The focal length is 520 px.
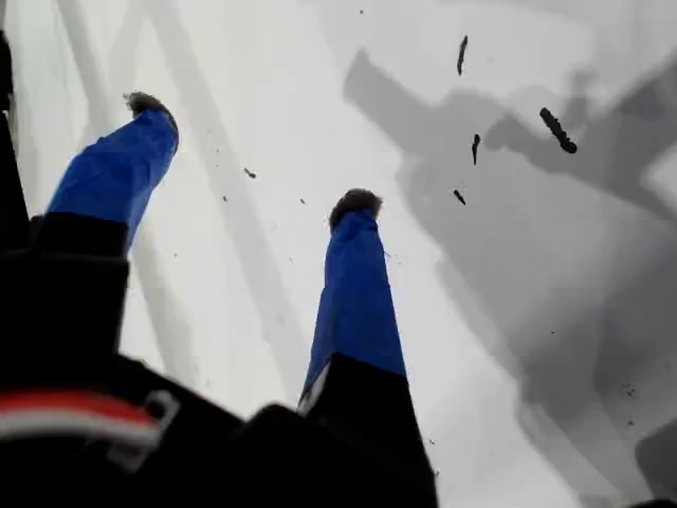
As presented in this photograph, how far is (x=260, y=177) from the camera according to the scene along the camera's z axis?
0.296m

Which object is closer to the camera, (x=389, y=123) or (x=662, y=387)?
(x=662, y=387)

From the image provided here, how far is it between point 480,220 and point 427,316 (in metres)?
0.054

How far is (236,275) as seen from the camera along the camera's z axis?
34.6cm

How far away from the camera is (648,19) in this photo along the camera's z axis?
0.142 metres

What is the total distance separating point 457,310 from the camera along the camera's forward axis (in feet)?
0.707

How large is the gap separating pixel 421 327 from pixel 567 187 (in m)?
0.091

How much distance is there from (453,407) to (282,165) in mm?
148

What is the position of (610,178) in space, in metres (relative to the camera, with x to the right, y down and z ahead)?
(0.084, -0.023, 0.159)

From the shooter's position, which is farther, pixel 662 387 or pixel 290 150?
pixel 290 150

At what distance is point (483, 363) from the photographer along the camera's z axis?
0.213 metres

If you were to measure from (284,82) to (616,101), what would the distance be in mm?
157

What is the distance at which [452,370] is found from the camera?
0.226 m

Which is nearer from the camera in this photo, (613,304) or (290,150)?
(613,304)

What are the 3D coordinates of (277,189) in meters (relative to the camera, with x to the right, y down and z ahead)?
(-0.032, -0.036, 0.287)

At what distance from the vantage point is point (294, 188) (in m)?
0.275

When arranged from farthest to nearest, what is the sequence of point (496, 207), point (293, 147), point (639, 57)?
1. point (293, 147)
2. point (496, 207)
3. point (639, 57)

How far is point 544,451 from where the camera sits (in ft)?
0.664

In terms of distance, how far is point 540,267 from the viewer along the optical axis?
7.22 inches

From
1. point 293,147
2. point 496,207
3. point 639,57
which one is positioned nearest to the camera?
point 639,57

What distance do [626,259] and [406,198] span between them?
0.087 meters

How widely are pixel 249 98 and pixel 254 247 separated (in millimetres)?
88

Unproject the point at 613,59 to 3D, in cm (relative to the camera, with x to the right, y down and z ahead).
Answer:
(8.0, -5.6, 15.1)
